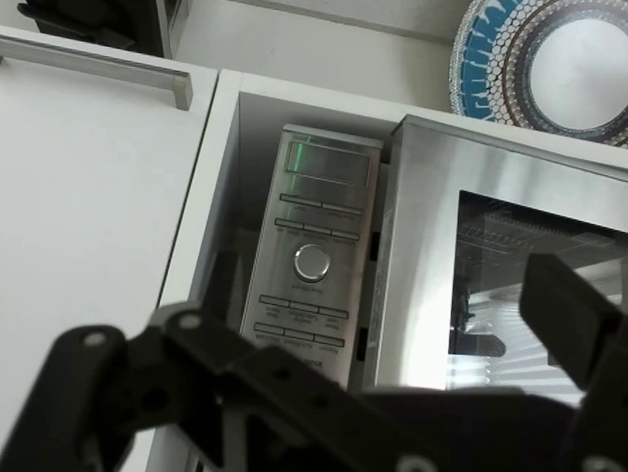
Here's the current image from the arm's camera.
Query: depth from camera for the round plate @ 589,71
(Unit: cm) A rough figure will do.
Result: 77cm
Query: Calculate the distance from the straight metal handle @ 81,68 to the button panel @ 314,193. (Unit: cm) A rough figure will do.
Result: 20cm
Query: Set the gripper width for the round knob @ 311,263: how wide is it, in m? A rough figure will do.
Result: 0.03m
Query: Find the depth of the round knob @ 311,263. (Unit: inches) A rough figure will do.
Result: 15in
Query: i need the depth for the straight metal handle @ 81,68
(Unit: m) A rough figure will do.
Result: 0.40m
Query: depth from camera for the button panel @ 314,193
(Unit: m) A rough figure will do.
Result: 0.42m
